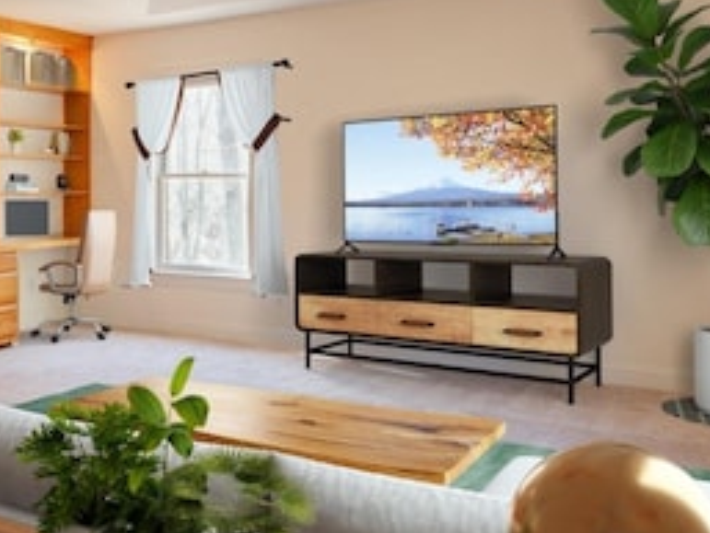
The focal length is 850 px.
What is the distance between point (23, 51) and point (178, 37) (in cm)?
129

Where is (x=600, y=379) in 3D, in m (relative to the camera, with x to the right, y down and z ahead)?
(1.49, 0.70, 5.56)

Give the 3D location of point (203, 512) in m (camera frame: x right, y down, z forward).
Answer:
(-0.21, 0.34, 1.15)

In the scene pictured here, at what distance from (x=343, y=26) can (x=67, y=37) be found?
8.28ft

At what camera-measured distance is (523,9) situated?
18.6ft

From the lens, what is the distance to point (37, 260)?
708 centimetres

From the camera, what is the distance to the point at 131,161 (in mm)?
7226

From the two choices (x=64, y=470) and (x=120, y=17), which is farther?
(x=120, y=17)

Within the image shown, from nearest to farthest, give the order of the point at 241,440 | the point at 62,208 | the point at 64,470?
the point at 64,470, the point at 241,440, the point at 62,208

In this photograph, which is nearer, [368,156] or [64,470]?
[64,470]

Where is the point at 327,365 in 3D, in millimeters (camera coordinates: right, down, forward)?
(-220, 685, 5944)

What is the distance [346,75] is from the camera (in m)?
6.27

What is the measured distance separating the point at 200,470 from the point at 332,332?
4734mm

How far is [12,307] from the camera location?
250 inches

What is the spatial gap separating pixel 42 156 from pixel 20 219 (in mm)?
583

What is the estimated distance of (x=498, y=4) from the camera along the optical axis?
18.8 ft

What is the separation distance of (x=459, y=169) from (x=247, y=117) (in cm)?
184

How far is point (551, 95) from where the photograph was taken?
18.4 feet

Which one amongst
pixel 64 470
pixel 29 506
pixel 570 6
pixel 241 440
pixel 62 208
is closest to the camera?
pixel 64 470

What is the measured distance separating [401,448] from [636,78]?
11.2 ft

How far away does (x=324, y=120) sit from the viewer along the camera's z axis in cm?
637

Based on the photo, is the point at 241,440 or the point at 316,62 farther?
the point at 316,62

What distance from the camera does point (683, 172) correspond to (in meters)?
4.73
